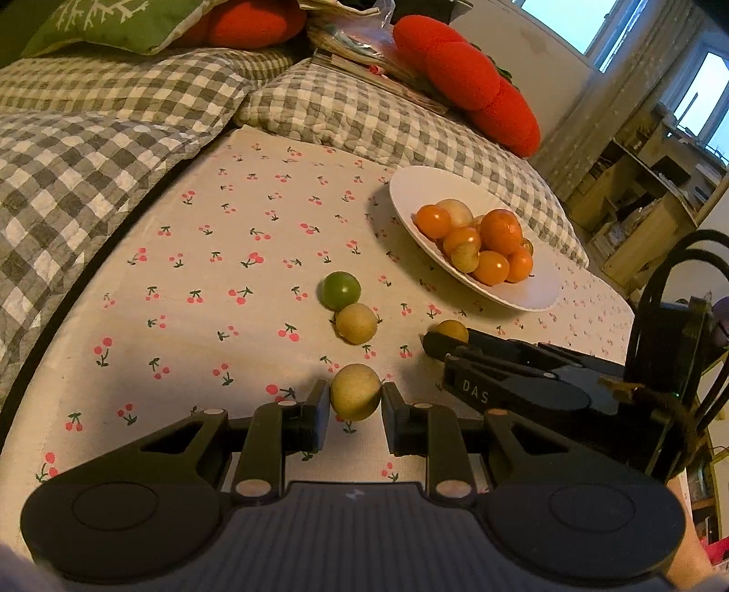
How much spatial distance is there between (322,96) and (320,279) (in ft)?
0.85

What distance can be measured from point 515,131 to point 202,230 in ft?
1.72

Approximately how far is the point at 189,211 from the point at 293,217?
0.09 m

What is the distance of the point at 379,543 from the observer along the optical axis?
47mm

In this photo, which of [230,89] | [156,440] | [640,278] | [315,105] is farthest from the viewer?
[640,278]

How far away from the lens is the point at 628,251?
1.49 metres

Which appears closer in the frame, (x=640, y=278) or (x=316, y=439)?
(x=316, y=439)

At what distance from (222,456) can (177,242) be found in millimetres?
196

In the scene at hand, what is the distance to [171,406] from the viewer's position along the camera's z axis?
0.529 feet

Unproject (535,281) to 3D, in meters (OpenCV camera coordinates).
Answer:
(0.195, -0.033, 0.327)

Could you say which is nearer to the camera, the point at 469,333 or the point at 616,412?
the point at 616,412

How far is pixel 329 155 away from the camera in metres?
0.38

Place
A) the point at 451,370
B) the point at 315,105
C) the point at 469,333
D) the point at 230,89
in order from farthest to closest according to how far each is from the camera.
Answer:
the point at 315,105 > the point at 230,89 > the point at 469,333 > the point at 451,370

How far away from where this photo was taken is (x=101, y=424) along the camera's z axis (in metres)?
0.14

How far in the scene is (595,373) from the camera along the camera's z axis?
0.17 m

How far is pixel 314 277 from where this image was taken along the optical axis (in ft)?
0.84

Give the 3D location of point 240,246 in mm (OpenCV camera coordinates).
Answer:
(-87, -51, 249)

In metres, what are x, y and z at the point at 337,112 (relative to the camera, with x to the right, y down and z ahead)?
(-0.019, -0.244, 0.365)

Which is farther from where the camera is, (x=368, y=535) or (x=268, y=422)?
(x=268, y=422)

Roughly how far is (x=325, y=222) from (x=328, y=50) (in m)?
0.45

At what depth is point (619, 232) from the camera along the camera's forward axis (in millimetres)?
1511

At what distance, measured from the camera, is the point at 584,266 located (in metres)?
0.53

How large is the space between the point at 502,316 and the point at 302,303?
0.662 ft
